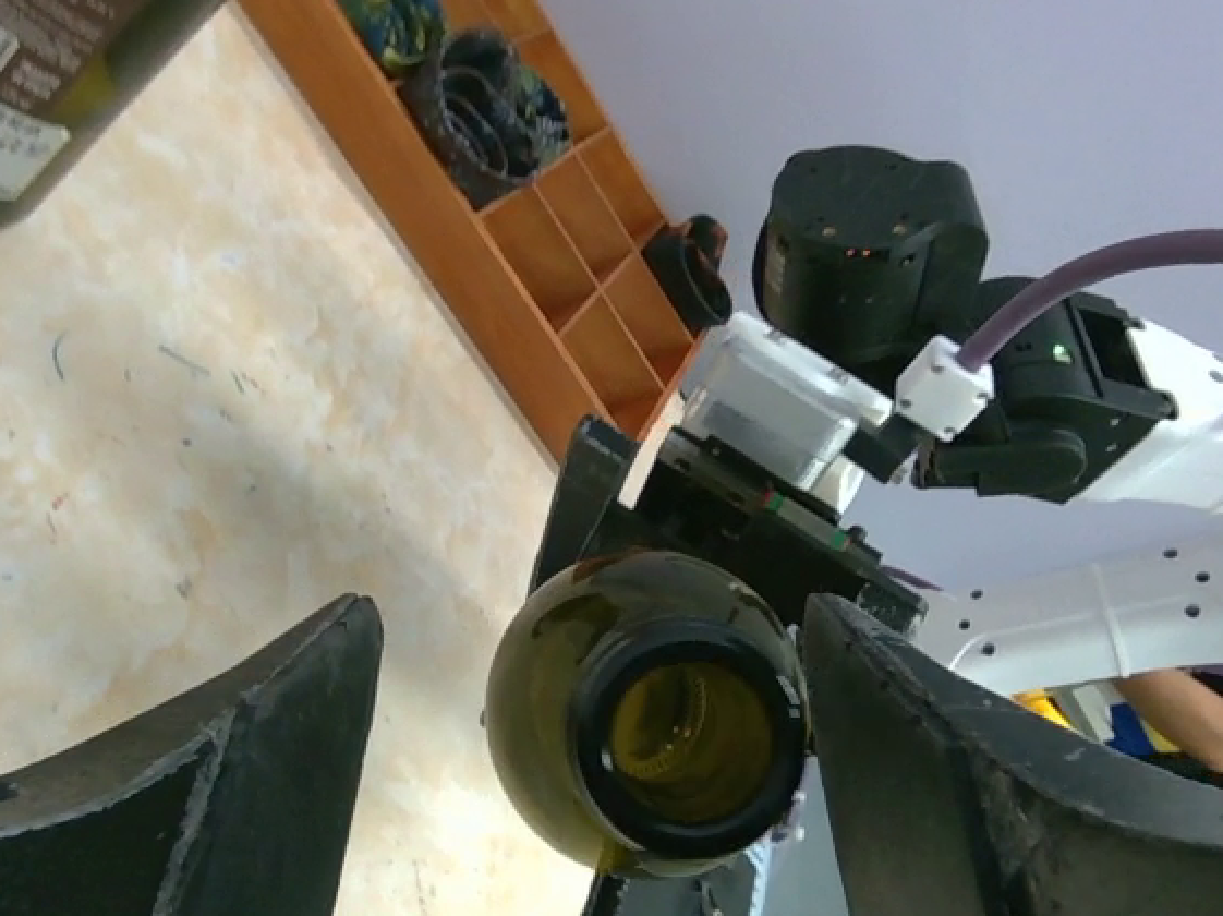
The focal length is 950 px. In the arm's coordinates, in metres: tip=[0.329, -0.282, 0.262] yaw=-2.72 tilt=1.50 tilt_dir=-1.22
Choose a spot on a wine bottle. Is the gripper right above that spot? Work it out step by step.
Wine bottle: at (646, 727)
Where the gripper would land: (2, 861)
Error right in the image ≈ 0.009 m
Error up in the image ≈ -0.017 m (measured parallel to the ground, though from here the point appears above the landing spot)
Image right, in the arm's axes = (cos(yaw), sin(yaw)) = (cos(-2.72), sin(-2.72)) = (-0.912, -0.409)
Image up, in the arm's axes = (-sin(yaw), cos(yaw)) = (0.409, -0.912)
Move = error right × image right + error up × image up = 0.009 × (-0.912, -0.409) + (-0.017) × (0.409, -0.912) = (-0.015, 0.012) m
New position = tip + move = (0.329, -0.282) + (-0.015, 0.012) = (0.314, -0.270) m
Distance to move = √((-0.015)² + 0.012²) = 0.019 m
Lined up (within 0.02 m)? 0.019 < 0.02, so yes
